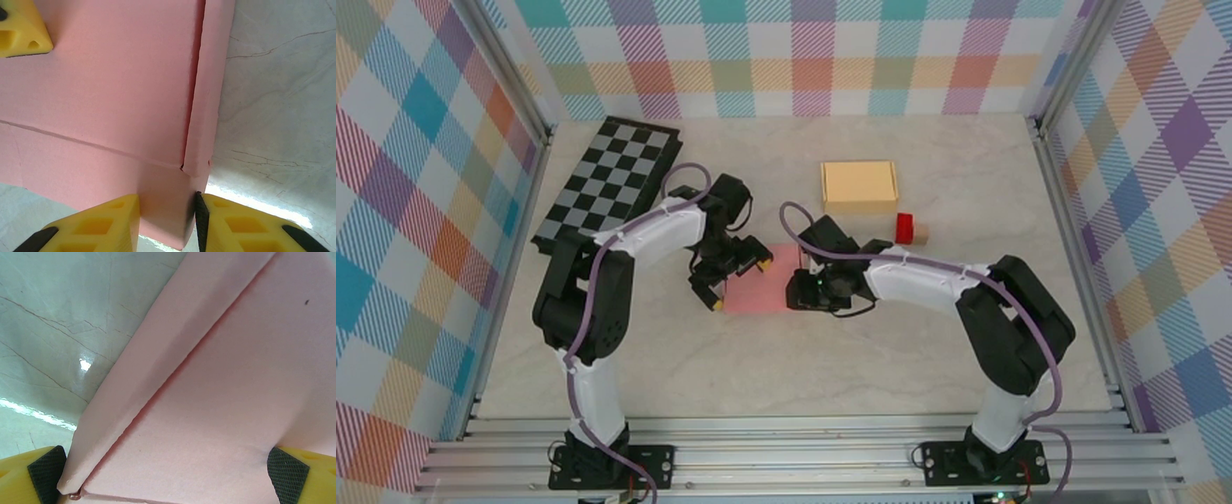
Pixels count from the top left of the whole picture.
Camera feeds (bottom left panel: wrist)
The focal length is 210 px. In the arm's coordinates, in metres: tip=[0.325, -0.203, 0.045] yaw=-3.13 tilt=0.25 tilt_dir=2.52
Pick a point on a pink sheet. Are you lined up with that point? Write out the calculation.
Pink sheet: at (210, 383)
Going straight down, the gripper lands at: (166, 456)
Error right in the picture ≈ 0.012 m
Error up in the picture ≈ 0.043 m
Picture right, in the arm's axes = (cos(yaw), sin(yaw)) = (cos(-3.13), sin(-3.13)) = (-1.000, -0.012)
Picture up, in the arm's axes = (-sin(yaw), cos(yaw)) = (0.012, -1.000)
Move = error right × picture right + error up × picture up = 0.012 × (-1.000, -0.012) + 0.043 × (0.012, -1.000) = (-0.011, -0.043) m
Goal = tip + move = (0.325, -0.203) + (-0.011, -0.043) = (0.314, -0.246) m
Length of the move = √((-0.011)² + (-0.043)²) = 0.044 m
Lined up (within 0.02 m)? 0.044 ≥ 0.02, so no
